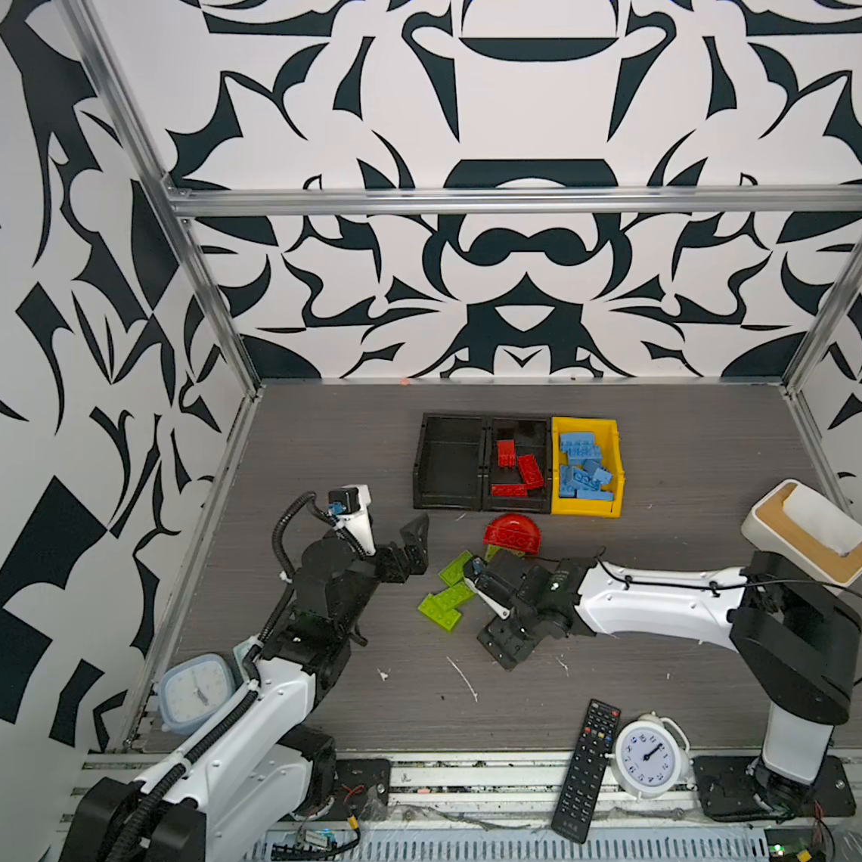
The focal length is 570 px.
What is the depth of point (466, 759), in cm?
78.3
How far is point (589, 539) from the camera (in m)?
1.009
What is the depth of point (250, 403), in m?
1.264
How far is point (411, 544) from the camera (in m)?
0.757
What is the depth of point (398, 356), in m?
1.235
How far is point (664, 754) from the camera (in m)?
0.762
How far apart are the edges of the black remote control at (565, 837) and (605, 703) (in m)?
0.171
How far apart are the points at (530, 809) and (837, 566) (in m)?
0.595
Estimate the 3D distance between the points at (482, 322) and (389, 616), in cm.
60.3
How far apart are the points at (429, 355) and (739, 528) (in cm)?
70.1
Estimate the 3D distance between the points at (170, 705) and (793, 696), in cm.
78.0
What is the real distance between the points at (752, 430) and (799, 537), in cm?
34.4
